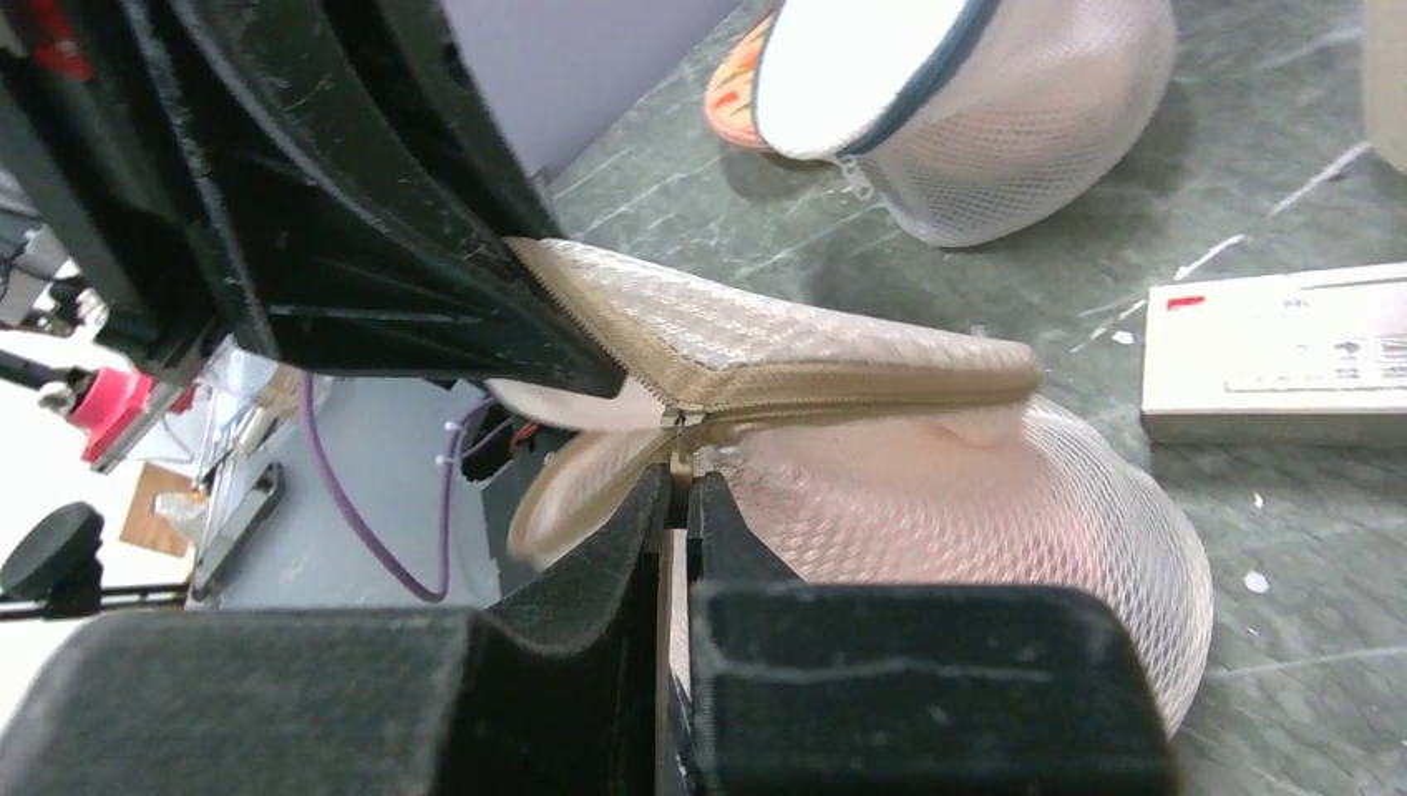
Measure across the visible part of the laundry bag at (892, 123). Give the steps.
Actual span: about 18.0 cm
Edges: (755, 123), (1147, 123)
Span in the image = 1147 - 755 = 392 px
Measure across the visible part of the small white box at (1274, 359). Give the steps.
Actual span: about 5.9 cm
Edges: (1274, 276), (1274, 441)
Span in the image = 441 - 276 = 165 px
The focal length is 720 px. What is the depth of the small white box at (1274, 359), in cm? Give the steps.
Distance from the camera = focal length * actual span / span in the image = 720 * 5.9 / 165 = 25.7 cm
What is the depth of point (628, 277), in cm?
16.1
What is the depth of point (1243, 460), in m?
0.266
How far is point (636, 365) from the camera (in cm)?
15.2
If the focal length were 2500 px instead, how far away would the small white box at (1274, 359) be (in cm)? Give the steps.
Distance from the camera = focal length * actual span / span in the image = 2500 * 5.9 / 165 = 89.4 cm
